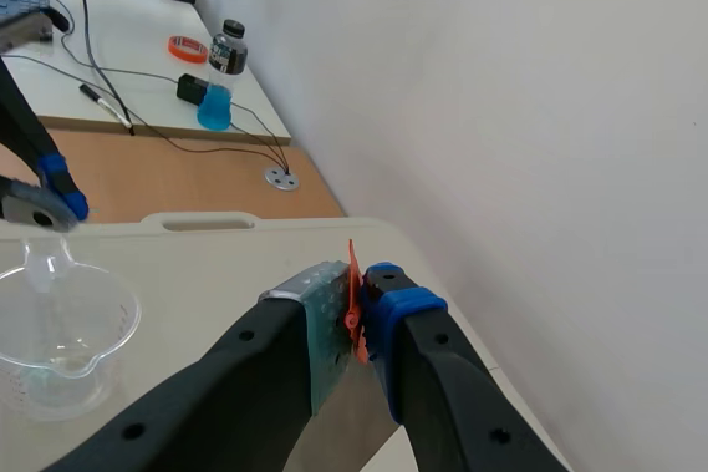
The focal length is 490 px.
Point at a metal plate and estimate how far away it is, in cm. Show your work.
Position in the image: (283, 179)
Endpoints: (265, 172), (299, 186)
Apparent size = sqrt((299 - 265)**2 + (186 - 172)**2) = 37 px
Real size ~ 7.4 cm
Depth = focal length * real size / apparent size = 490 * 7.4 / 37 = 98.0 cm
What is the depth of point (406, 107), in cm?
87.0
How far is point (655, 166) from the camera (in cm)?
56.6
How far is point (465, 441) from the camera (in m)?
0.064
